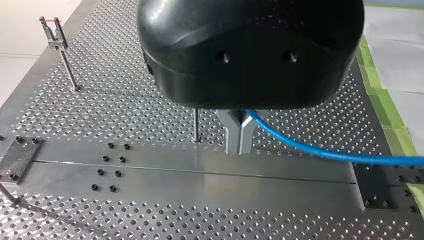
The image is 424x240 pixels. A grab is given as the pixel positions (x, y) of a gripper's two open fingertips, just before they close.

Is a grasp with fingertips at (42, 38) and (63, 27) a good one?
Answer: Yes

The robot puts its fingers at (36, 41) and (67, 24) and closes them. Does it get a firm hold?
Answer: Yes

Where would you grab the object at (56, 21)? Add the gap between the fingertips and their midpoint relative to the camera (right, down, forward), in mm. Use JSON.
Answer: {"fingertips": [[42, 38], [63, 27]], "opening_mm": 46, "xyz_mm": [-304, -177, 576]}

